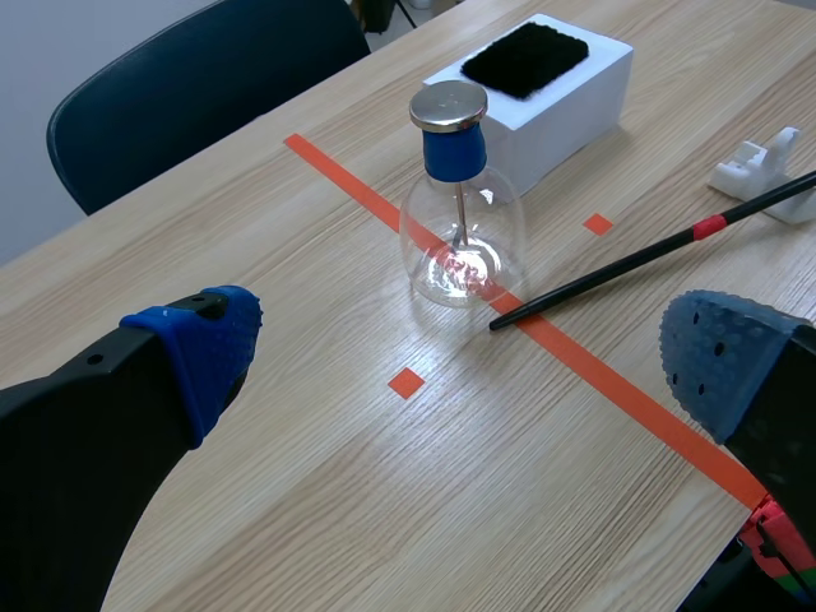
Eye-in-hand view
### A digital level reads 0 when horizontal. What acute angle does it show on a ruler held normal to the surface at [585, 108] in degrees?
1 degree

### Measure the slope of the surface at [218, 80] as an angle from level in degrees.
53 degrees

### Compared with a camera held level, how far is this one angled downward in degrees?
53 degrees

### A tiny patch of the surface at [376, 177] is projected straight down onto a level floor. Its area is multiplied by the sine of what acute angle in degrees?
90 degrees

